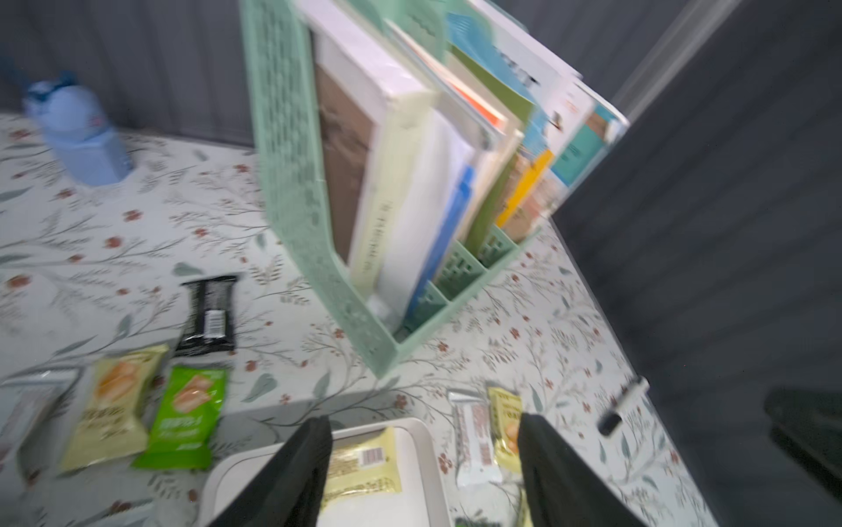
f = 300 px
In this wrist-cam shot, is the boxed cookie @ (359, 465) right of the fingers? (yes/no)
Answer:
No
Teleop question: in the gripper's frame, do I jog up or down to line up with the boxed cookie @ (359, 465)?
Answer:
Down
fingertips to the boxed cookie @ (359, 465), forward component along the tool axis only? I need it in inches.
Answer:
4.2 in
